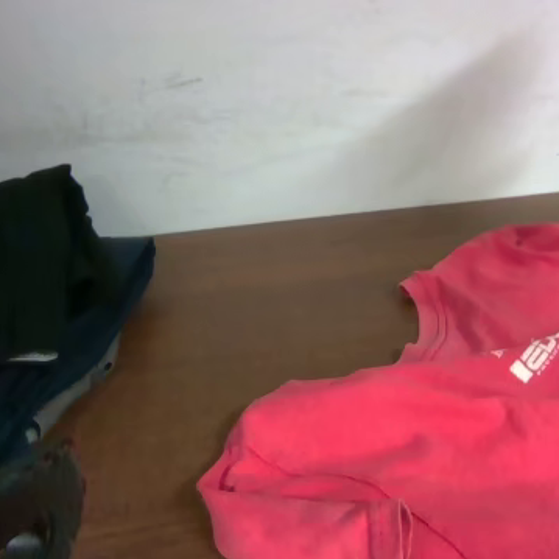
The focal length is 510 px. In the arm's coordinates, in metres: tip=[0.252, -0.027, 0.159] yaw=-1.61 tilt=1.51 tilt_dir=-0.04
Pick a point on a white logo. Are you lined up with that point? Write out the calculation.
White logo: pixel (533, 363)
Spot straight below the gripper: below the image
Offset right in the image ≈ 0.143 m
Offset up in the image ≈ 0.228 m
Image right, in the arm's axes = (cos(yaw), sin(yaw)) = (cos(-1.61), sin(-1.61)) = (-0.039, -0.999)
Image up, in the arm's axes = (-sin(yaw), cos(yaw)) = (0.999, -0.039)
Move = offset right × image right + offset up × image up = 0.143 × (-0.039, -0.999) + 0.228 × (0.999, -0.039) = (0.222, -0.152) m
Goal = tip + move = (0.252, -0.027) + (0.222, -0.152) = (0.474, -0.179) m
Distance to move = √(0.222² + (-0.152)²) = 0.269 m
Lined up (within 0.02 m)? 0.269 ≥ 0.02, so no
